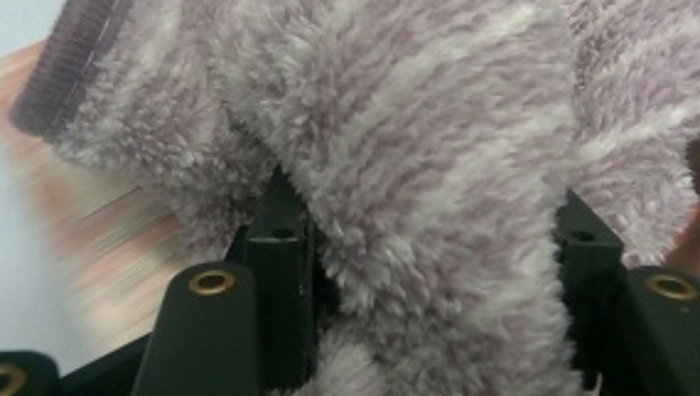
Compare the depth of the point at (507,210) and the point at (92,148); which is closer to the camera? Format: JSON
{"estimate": "point at (507,210)"}
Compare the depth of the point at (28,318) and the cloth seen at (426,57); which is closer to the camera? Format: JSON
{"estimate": "cloth seen at (426,57)"}
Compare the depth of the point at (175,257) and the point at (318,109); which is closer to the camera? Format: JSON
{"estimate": "point at (318,109)"}
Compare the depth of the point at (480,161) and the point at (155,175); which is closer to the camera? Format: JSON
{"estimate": "point at (480,161)"}
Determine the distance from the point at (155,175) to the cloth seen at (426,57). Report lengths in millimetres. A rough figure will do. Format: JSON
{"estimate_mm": 50}
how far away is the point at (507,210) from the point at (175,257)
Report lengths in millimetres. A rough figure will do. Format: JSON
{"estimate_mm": 76}
